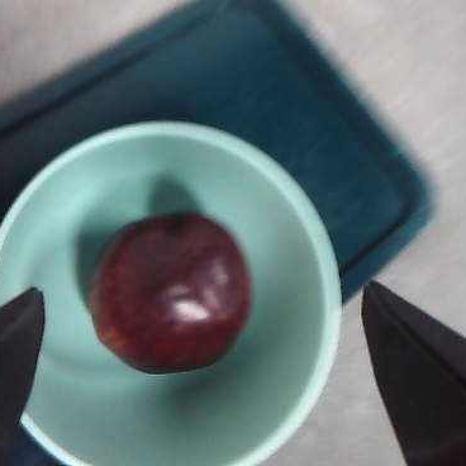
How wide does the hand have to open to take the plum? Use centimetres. My estimate is 6.2cm.
